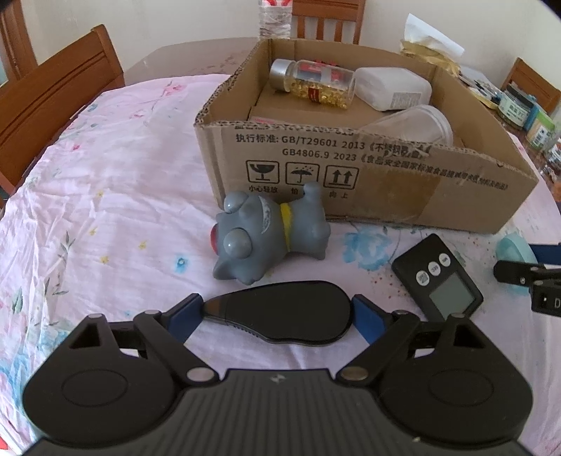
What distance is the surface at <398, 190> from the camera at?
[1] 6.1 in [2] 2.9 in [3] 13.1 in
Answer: 1
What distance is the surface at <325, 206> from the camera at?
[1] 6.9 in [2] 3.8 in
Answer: 1
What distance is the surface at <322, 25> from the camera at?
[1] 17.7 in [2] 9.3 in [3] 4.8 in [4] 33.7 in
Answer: 4
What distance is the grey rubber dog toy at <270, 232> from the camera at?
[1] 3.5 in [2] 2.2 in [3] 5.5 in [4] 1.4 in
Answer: 3
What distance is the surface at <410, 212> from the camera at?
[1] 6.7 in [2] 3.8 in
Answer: 1
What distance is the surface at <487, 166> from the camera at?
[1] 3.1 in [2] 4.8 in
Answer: 2
